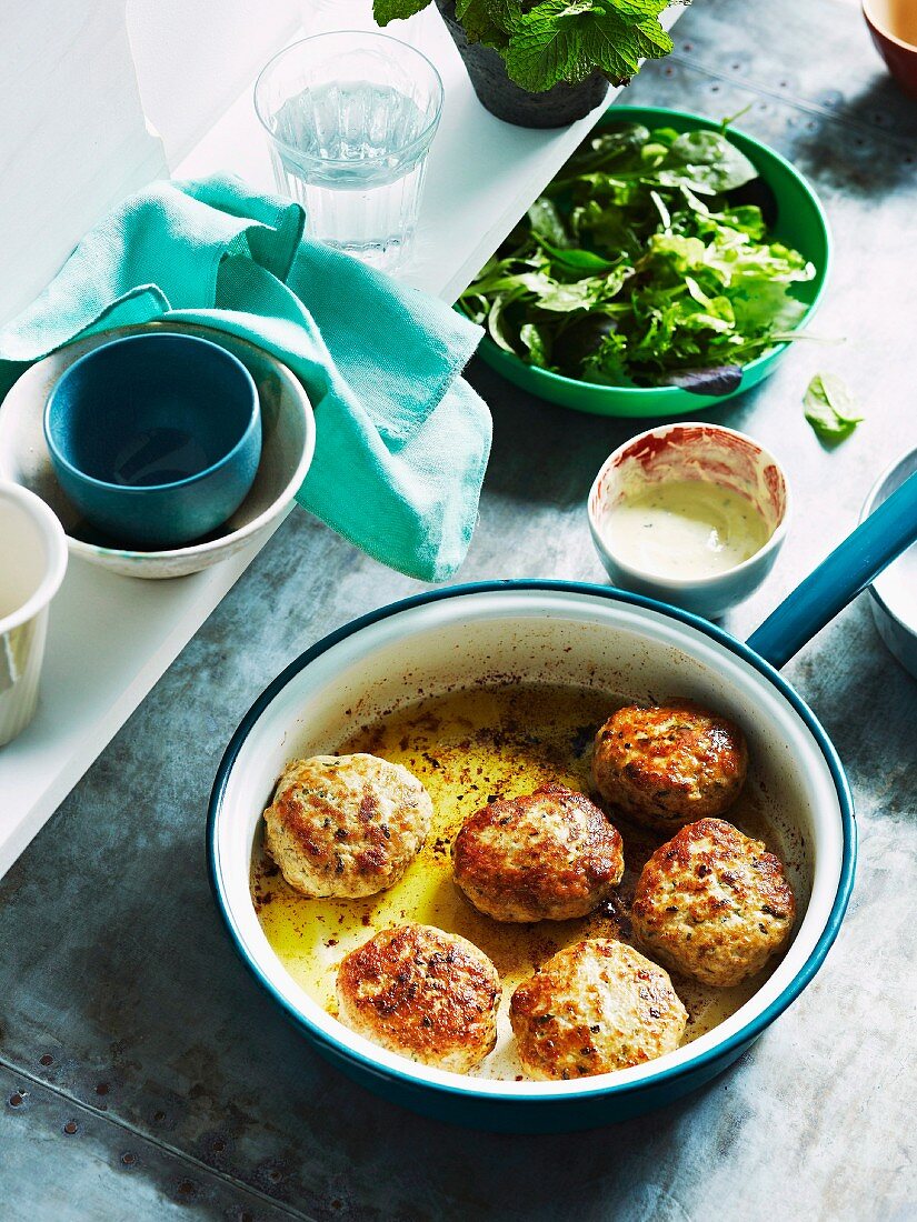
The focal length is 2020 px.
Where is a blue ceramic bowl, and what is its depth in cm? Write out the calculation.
Location: (155, 439)
Opposite edges: (51, 461), (259, 414)
Apparent size = sqrt((259 - 51)^2 + (461 - 414)^2) = 213 px
Actual size: about 8.1 cm
Depth = focal length * actual size / apparent size = 2020 * 8.1 / 213 = 76.8 cm
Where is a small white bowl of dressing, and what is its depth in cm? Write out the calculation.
Location: (691, 514)
Opposite edges: (590, 514), (786, 517)
Apparent size = sqrt((786 - 590)^2 + (517 - 514)^2) = 196 px
Actual size: about 9.0 cm
Depth = focal length * actual size / apparent size = 2020 * 9.0 / 196 = 92.8 cm
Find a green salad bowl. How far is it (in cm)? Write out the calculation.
Location: (784, 229)
Opposite edges: (578, 410), (796, 170)
Apparent size = sqrt((796 - 578)^2 + (410 - 170)^2) = 324 px
Actual size: about 16.8 cm
Depth = focal length * actual size / apparent size = 2020 * 16.8 / 324 = 104.7 cm
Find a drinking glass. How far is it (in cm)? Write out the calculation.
Location: (352, 138)
Opposite edges: (332, 33), (377, 266)
Apparent size = sqrt((377 - 332)^2 + (266 - 33)^2) = 237 px
Actual size: about 10.3 cm
Depth = focal length * actual size / apparent size = 2020 * 10.3 / 237 = 87.8 cm
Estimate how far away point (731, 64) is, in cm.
118.2
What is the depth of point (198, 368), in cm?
77.0
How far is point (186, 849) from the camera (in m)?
0.879
